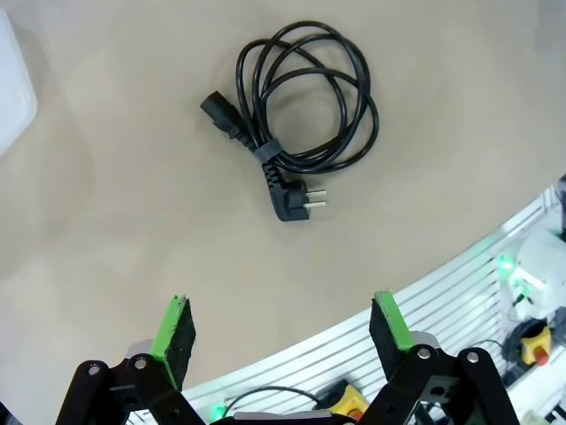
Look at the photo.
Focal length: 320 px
Query: From this vantage point, how far off is the point at (351, 145), in inches?
Result: 11.9 inches, roughly.
Query: Say which is more distant from the camera: the point at (449, 256) or the point at (211, 127).
Result: The point at (449, 256), by depth.
Query: How far from the camera would you say the point at (181, 110) is, in inches?
Result: It's 10.7 inches away.
Query: Is the point at (327, 314) nearer the camera than the point at (126, 172), or is it the reverse?
Result: The nearer one is the point at (126, 172).
Query: For this image, determine the depth of the point at (67, 203). (in inches)
Result: That's 10.7 inches.
Query: how far is it the point at (327, 314) to the point at (211, 127)
(in inches)
Result: It's about 9.0 inches.
Query: If you stretched a string from the point at (351, 145) straight to the point at (67, 203), how long would it be, in inches?
Result: 11.4 inches
